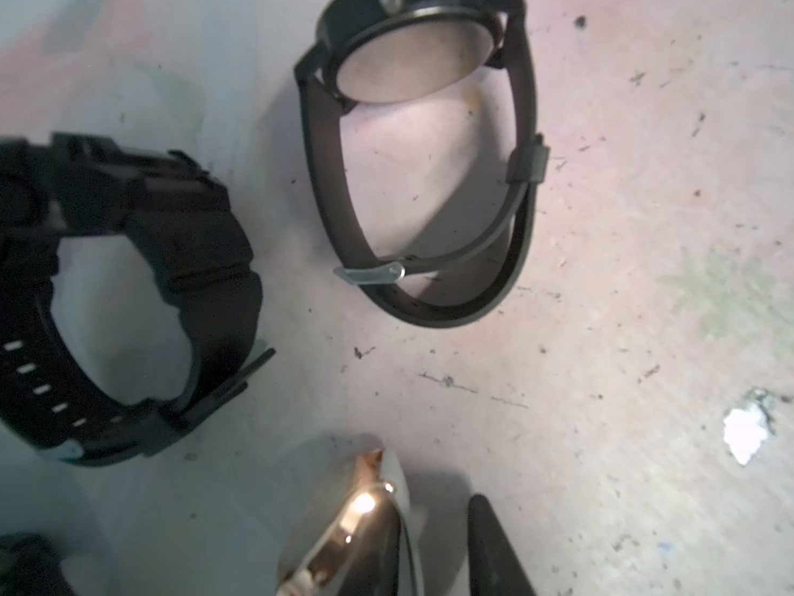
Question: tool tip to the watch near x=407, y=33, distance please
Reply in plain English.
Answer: Measured from the fingertips, the watch near x=407, y=33 is 100 millimetres away.

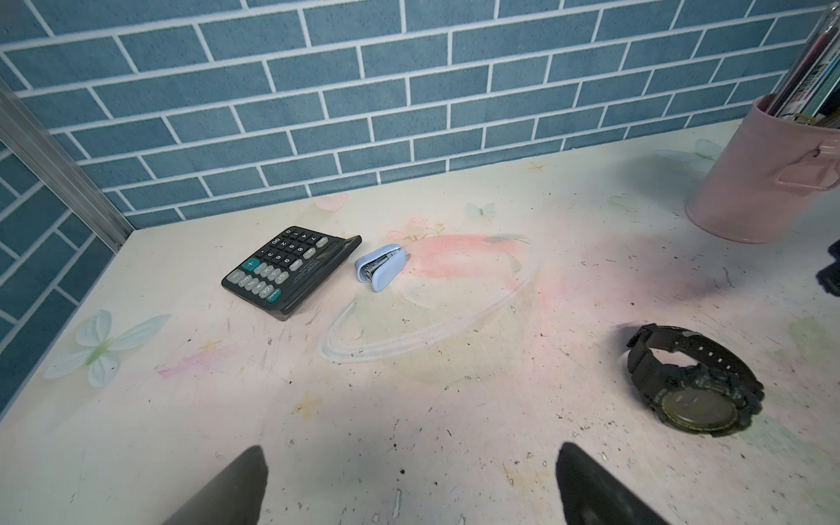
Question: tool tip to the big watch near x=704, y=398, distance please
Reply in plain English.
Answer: Measured from the fingertips, the big watch near x=704, y=398 is 226 millimetres away.

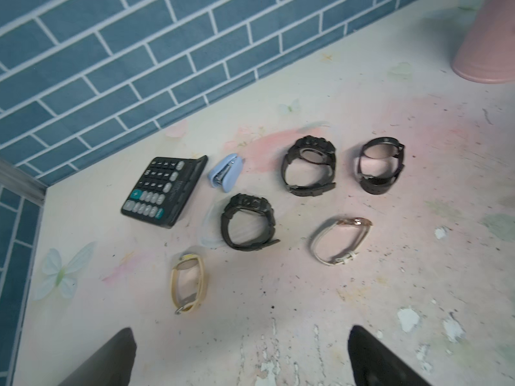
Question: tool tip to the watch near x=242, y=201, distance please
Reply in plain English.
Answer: Measured from the fingertips, the watch near x=242, y=201 is 193 millimetres away.

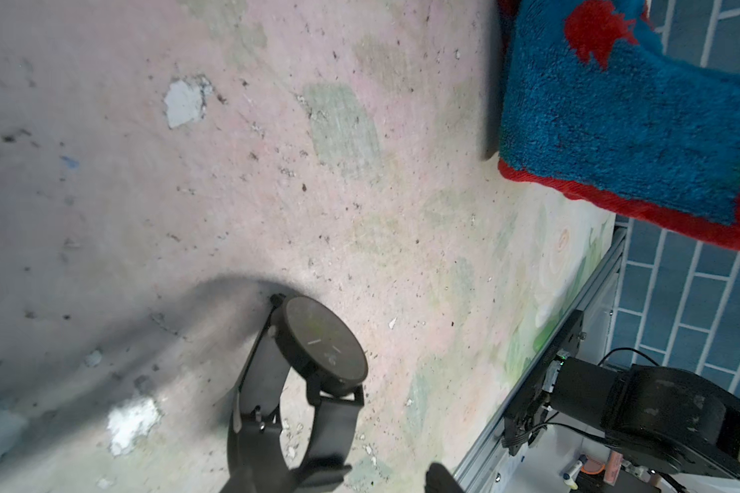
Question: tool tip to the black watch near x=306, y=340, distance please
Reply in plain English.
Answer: Measured from the fingertips, the black watch near x=306, y=340 is 38 millimetres away.

